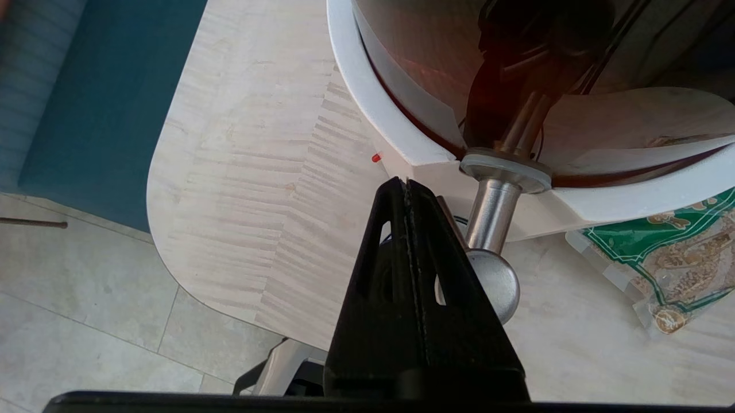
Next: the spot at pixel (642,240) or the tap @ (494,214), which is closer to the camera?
The tap @ (494,214).
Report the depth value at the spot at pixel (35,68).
81.9 cm.
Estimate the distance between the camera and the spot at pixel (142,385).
125.5 cm.
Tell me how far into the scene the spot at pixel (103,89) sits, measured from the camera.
82.2 cm.
